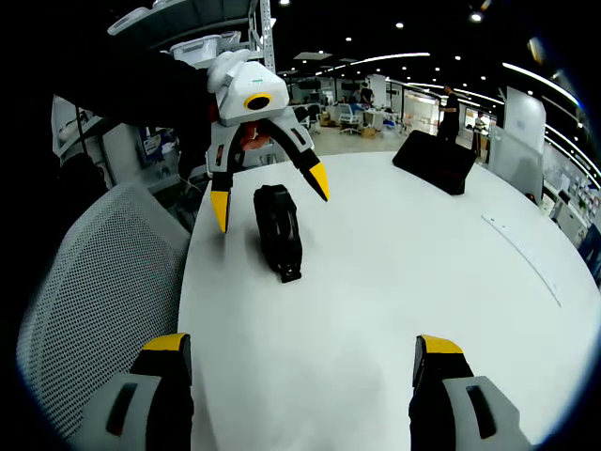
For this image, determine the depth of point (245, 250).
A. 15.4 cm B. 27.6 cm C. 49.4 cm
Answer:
B
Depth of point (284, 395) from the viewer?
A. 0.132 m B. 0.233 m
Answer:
A
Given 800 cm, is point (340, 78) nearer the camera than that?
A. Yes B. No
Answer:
A
